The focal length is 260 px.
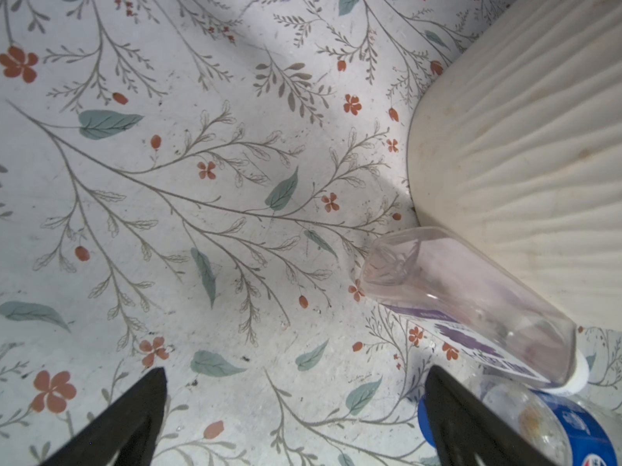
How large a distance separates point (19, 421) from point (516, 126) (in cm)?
28.0

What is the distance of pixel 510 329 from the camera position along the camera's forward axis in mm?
149

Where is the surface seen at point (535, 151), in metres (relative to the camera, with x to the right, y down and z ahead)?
(0.109, -0.037, 0.135)

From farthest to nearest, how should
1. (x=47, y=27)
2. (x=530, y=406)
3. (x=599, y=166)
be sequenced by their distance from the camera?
(x=530, y=406)
(x=47, y=27)
(x=599, y=166)

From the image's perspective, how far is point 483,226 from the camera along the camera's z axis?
6.71 inches

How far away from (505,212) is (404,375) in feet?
0.403

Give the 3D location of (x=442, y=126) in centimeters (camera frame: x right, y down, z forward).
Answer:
(9.1, -6.9, 18.9)

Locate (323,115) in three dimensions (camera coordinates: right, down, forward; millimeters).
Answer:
(9, -83, 201)

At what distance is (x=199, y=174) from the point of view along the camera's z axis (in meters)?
0.161

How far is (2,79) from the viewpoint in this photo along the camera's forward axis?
0.130 m

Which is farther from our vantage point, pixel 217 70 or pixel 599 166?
pixel 217 70

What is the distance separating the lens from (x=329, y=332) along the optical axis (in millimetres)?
179

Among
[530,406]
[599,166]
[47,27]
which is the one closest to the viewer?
[599,166]

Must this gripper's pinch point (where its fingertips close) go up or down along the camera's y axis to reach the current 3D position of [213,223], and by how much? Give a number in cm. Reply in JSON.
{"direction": "up", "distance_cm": 5.7}

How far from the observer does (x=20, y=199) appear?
0.126 meters

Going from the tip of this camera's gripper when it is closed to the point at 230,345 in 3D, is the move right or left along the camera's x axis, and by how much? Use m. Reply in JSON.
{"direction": "left", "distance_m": 0.042}

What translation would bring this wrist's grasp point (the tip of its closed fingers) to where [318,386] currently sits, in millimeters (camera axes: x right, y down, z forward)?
(11, 43, 77)

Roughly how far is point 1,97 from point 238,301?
16.4cm

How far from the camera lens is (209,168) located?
0.164 m

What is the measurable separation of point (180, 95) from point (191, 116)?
0.046 feet

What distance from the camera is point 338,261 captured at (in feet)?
0.620

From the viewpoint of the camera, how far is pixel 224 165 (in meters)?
0.168

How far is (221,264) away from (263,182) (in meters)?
0.058

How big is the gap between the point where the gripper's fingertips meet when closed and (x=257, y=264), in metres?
0.085

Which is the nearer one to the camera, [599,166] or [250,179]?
[599,166]

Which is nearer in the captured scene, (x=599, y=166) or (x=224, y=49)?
(x=599, y=166)

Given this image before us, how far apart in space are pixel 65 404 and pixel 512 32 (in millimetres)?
301
